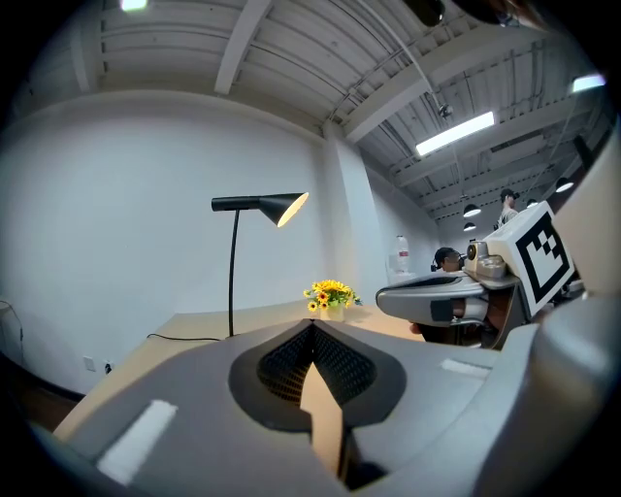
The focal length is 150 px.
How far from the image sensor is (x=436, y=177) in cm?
312.4

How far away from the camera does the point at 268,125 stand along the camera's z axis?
1.308 metres

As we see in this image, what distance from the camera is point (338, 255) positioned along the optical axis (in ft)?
4.536

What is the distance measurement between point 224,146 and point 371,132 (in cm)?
230.0

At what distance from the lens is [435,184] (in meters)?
3.473

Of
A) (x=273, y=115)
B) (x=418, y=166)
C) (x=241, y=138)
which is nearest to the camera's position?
(x=241, y=138)

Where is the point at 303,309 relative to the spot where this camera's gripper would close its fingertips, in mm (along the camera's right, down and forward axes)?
(-51, 293, 672)

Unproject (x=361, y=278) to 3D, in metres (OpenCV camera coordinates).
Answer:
(0.436, 0.266, 1.211)

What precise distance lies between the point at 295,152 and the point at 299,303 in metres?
1.503

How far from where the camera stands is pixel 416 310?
0.337ft

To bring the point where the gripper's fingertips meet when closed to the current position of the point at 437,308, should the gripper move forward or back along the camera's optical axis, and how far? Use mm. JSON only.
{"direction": "back", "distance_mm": 21}

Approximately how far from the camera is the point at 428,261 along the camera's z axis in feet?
11.401

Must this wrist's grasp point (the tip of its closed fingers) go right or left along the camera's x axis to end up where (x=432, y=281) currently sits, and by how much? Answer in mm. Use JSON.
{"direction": "right", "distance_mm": 117}

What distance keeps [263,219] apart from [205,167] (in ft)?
2.000

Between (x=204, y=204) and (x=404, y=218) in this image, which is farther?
(x=404, y=218)

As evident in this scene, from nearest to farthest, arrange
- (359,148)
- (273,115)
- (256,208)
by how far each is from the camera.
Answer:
(256,208), (273,115), (359,148)

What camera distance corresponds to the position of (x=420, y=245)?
3302 millimetres

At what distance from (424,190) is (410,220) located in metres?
1.598

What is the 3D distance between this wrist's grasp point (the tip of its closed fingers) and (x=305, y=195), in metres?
0.414

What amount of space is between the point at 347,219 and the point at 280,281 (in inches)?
32.21

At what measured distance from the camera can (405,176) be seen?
114.16 inches

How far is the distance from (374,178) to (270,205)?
2.746m

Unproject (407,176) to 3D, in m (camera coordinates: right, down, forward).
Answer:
(2.247, -1.668, 2.870)

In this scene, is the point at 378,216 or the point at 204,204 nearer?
the point at 204,204

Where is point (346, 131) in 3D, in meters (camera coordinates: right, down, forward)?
(0.511, -1.649, 1.733)

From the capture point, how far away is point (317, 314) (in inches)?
25.43

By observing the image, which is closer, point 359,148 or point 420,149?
point 420,149
